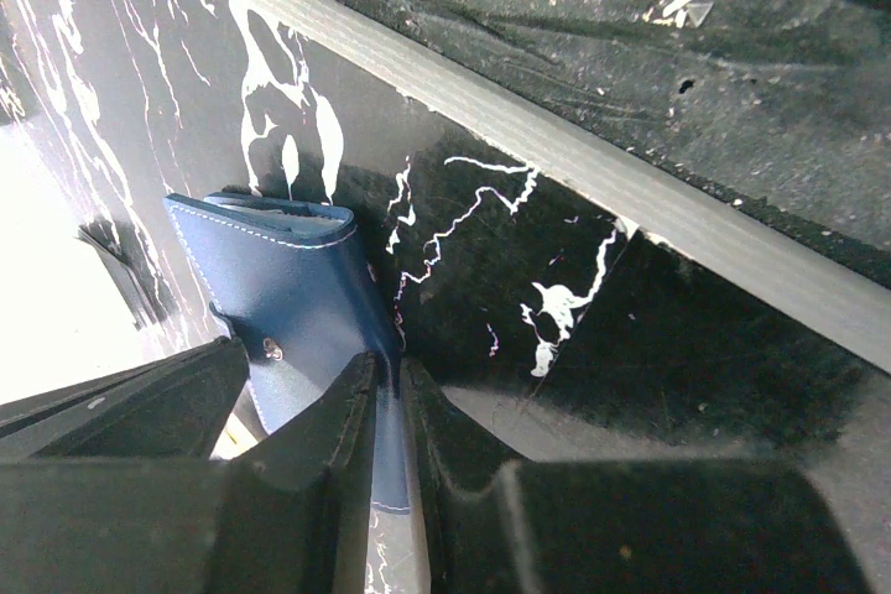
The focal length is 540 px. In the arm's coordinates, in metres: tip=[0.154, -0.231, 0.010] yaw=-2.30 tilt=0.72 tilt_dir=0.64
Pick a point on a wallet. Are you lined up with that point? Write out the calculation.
Wallet: at (276, 256)
Where the gripper would land if lowered straight down: (398, 356)
Gap right in the picture ≈ -0.027 m
Gap up in the picture ≈ 0.031 m
Picture right, in the arm's axes = (cos(yaw), sin(yaw)) = (cos(-2.30), sin(-2.30)) = (-0.666, -0.746)
Picture up, in the arm's axes = (-sin(yaw), cos(yaw)) = (0.746, -0.666)
Move = gap right · picture right + gap up · picture up = -0.027 · (-0.666, -0.746) + 0.031 · (0.746, -0.666) = (0.041, -0.001) m
Target = tip + move = (0.154, -0.231) + (0.041, -0.001) = (0.195, -0.232) m
Length of the move = √(0.041² + (-0.001)²) = 0.041 m
Lined up (within 0.02 m)? 0.041 ≥ 0.02, so no
